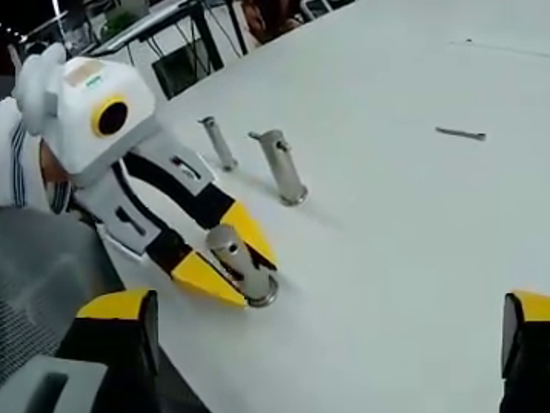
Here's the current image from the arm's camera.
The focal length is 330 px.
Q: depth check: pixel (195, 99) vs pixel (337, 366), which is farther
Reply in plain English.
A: Pixel (195, 99) is the farther one.
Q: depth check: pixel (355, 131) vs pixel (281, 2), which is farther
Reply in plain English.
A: Pixel (281, 2) is the farther one.
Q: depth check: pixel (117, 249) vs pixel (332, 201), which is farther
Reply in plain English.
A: Pixel (117, 249) is the farther one.
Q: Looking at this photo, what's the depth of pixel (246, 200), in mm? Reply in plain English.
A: 309 mm.
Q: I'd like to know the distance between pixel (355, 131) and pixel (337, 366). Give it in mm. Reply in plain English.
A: Close to 242 mm.
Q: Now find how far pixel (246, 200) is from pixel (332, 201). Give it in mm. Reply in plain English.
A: Somewhere around 85 mm.
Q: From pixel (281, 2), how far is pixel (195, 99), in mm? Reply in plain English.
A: About 1890 mm, straight-line.
